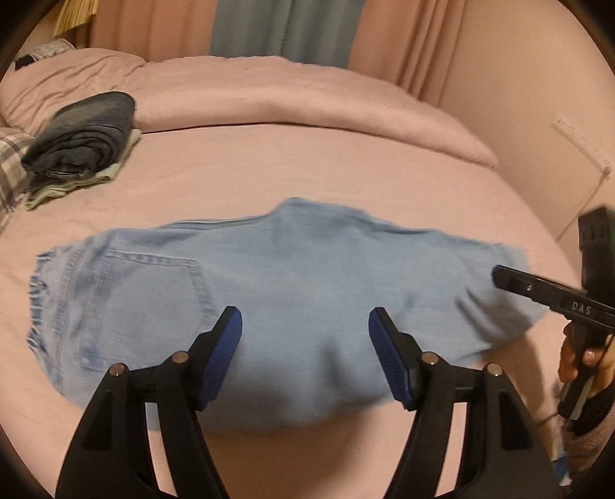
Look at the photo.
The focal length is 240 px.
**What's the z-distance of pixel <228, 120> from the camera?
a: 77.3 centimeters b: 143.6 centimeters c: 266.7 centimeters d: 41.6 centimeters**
d

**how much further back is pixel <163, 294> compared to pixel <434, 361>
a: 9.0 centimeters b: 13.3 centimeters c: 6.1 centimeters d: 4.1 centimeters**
a

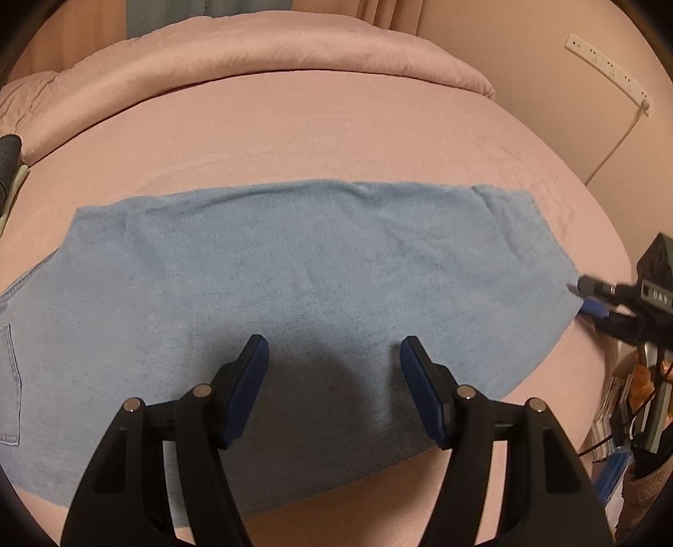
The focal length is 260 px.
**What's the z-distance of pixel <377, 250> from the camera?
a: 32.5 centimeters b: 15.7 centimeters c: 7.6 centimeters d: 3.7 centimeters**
b

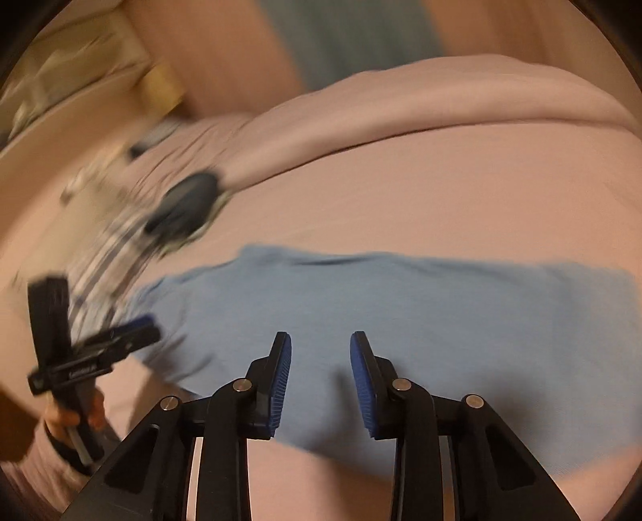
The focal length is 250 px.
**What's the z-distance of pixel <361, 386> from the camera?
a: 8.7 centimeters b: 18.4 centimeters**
a

